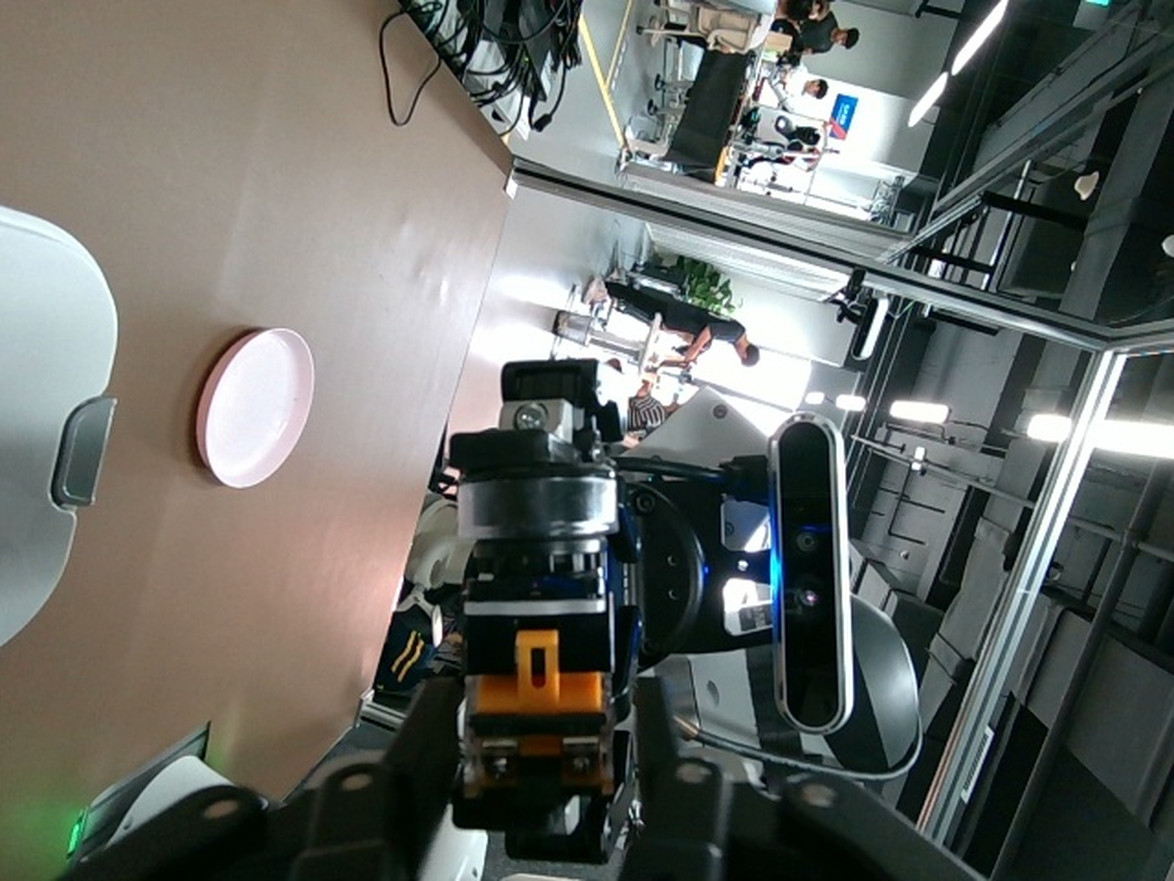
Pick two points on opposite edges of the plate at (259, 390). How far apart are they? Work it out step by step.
Real size ≈ 18.4 cm
Edge pixels: (218, 478), (292, 330)
Apparent size = √((292 - 218)² + (478 - 330)²) = 165 px
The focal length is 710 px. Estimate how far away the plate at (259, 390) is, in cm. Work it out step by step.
Distance = focal length · real size / apparent size = 710 · 18.4 / 165 = 79.2 cm
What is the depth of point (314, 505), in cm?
103.1
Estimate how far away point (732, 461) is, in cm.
25.9
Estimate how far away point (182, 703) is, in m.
0.848
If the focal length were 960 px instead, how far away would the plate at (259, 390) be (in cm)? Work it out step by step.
Distance = focal length · real size / apparent size = 960 · 18.4 / 165 = 107.1 cm
